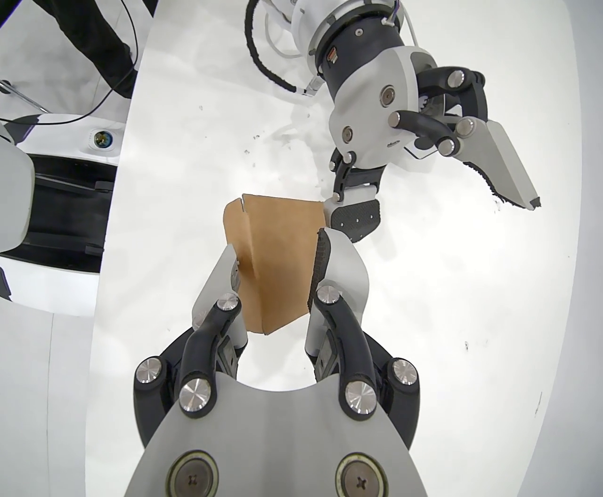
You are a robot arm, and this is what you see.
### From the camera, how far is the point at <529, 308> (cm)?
26.1 cm

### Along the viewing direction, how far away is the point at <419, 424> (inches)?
10.3 in

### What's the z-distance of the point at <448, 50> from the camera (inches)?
10.5 in

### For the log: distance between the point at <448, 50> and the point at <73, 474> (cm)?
190.8 cm

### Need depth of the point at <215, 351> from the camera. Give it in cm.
7.1 cm

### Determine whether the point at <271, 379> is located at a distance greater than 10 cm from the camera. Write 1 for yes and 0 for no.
1

